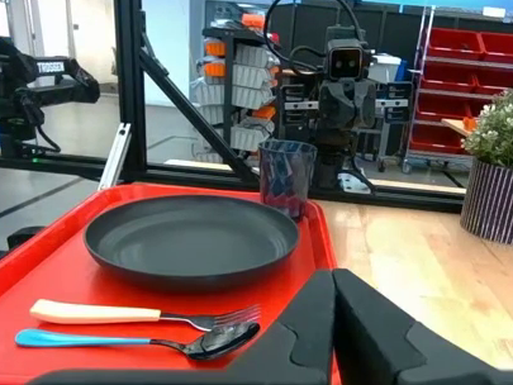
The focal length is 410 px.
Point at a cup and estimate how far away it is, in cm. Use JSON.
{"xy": [289, 176], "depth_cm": 58.5}
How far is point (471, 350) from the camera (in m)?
0.370
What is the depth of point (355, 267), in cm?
50.1
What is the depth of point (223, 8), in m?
4.273
